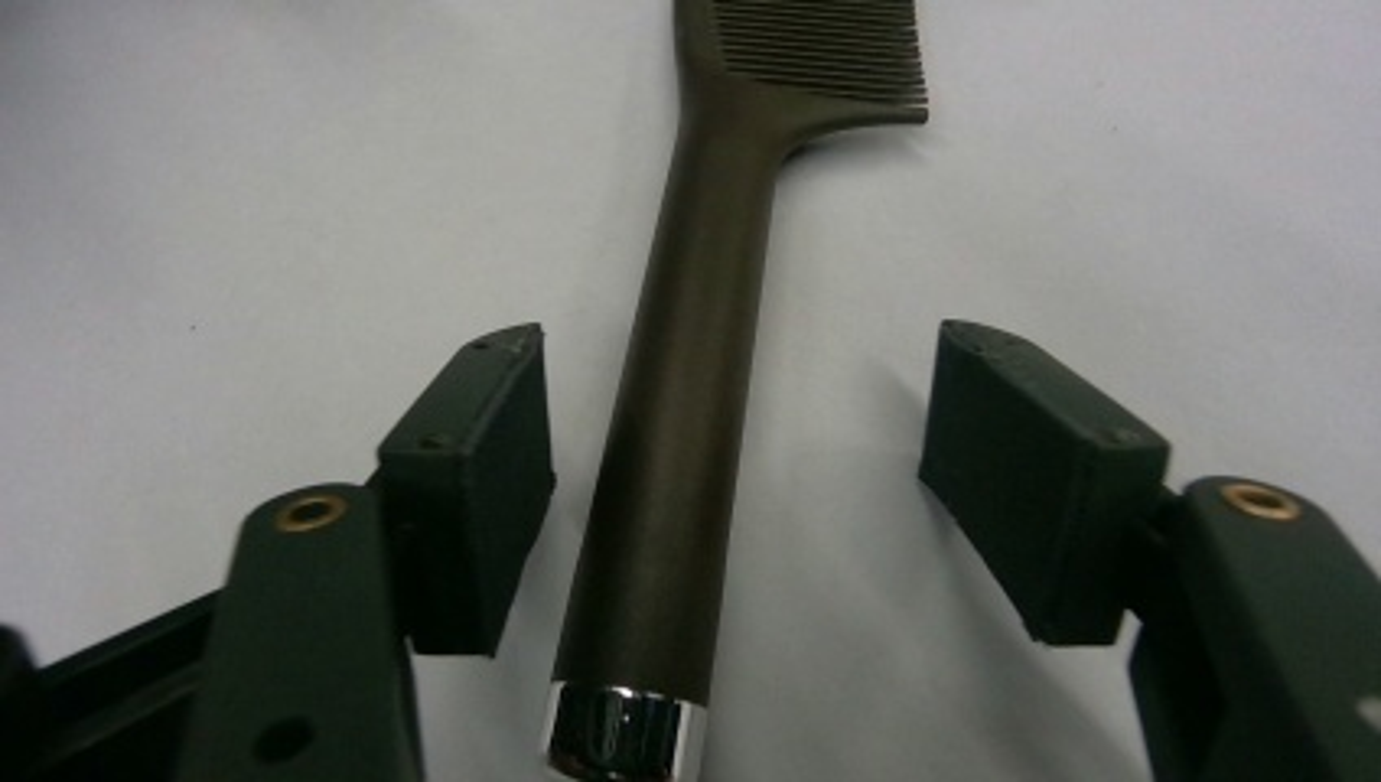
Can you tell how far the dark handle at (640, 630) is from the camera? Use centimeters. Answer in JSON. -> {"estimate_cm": 7.9}
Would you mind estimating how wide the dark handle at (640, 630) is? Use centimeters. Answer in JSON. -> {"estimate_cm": 1.7}
